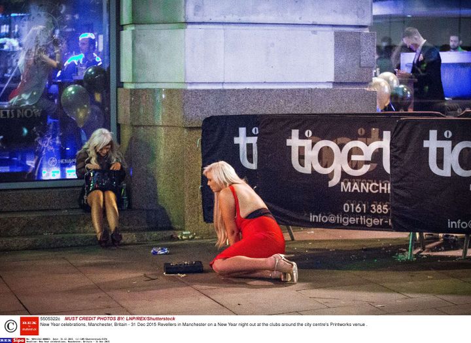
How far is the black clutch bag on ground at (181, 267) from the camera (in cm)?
835.2
